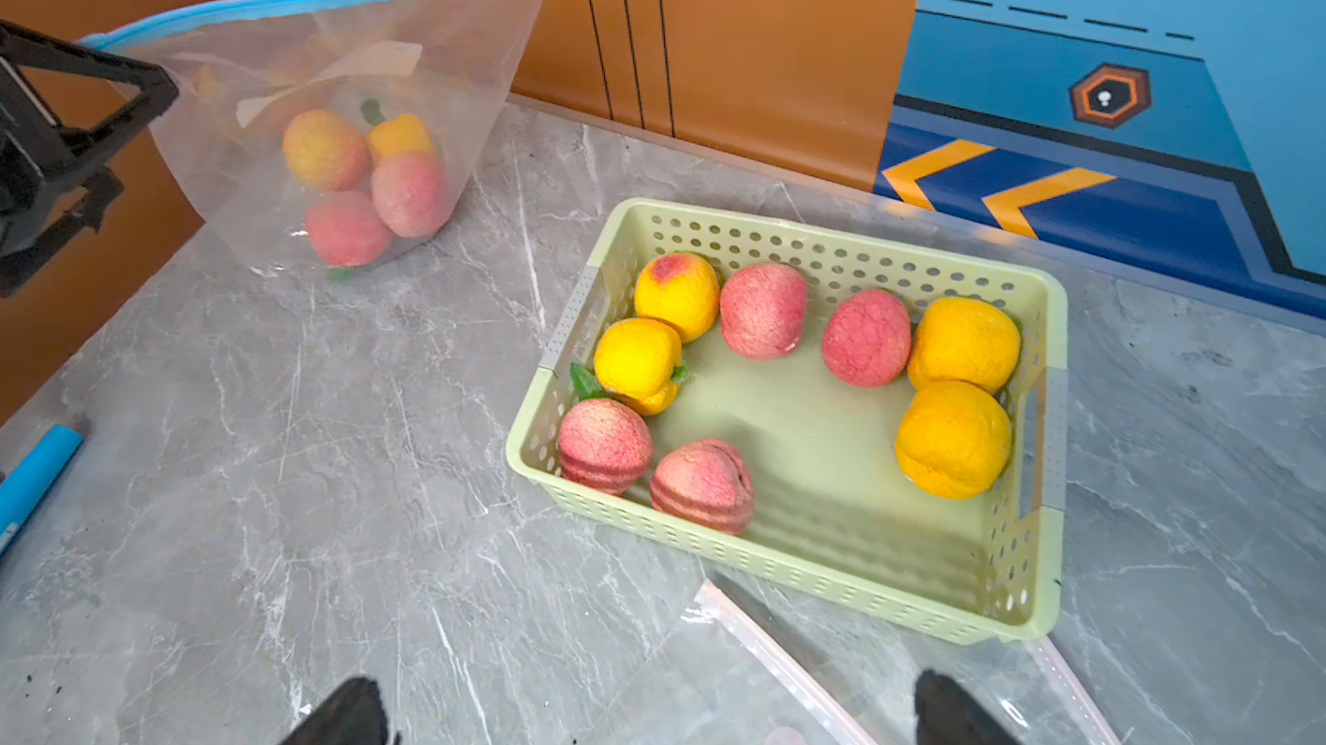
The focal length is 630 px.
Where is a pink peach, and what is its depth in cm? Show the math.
Location: (762, 293)
Opposite edges: (721, 312), (805, 312)
Span in pixels = 805 − 721 = 84 px
Physical span ≈ 5.6 cm
Depth = focal length × physical span / span in pixels = 630 × 5.6 / 84 = 42.0 cm
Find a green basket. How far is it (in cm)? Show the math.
Location: (950, 566)
Opposite edges: (540, 367), (1062, 468)
Span in pixels = √((1062 − 540)² + (468 − 367)²) = 532 px
Physical span ≈ 29.6 cm
Depth = focal length × physical span / span in pixels = 630 × 29.6 / 532 = 35.1 cm
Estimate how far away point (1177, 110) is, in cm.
40.7
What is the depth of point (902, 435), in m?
0.39
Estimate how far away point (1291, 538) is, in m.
0.37
